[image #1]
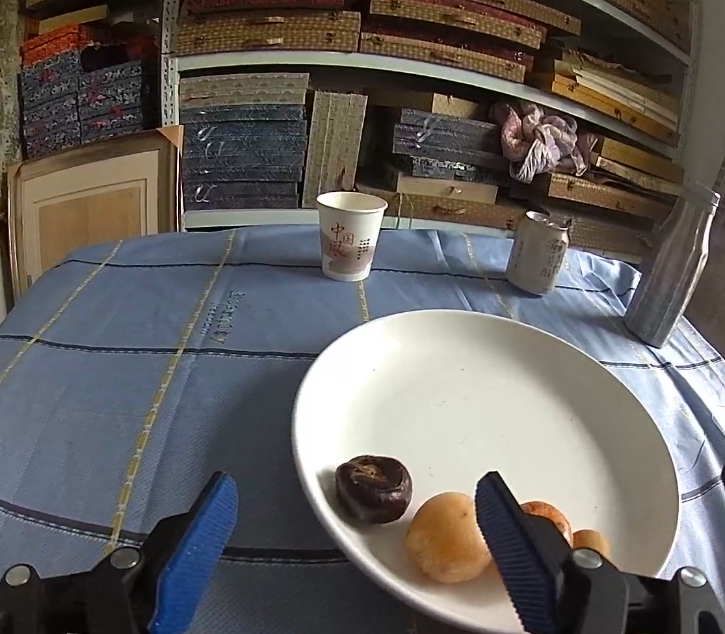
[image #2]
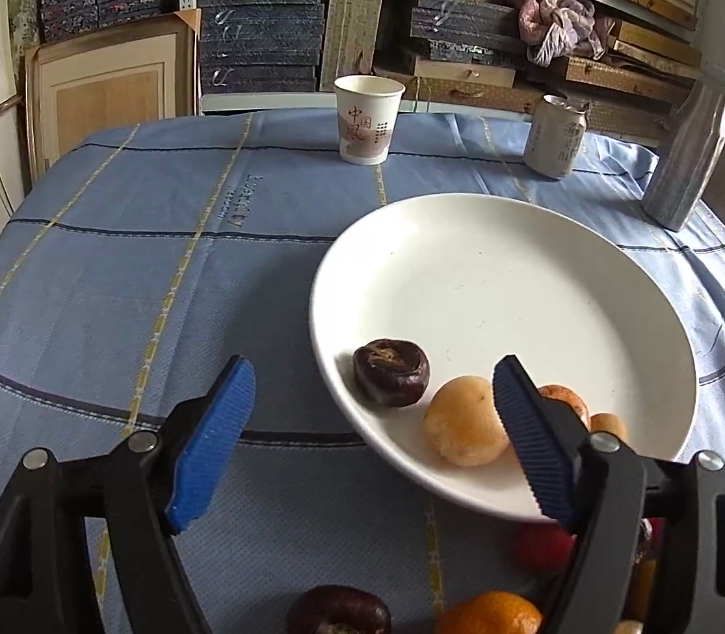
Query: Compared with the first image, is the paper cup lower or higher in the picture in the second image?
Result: Higher
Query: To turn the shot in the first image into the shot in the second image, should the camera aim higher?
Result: No
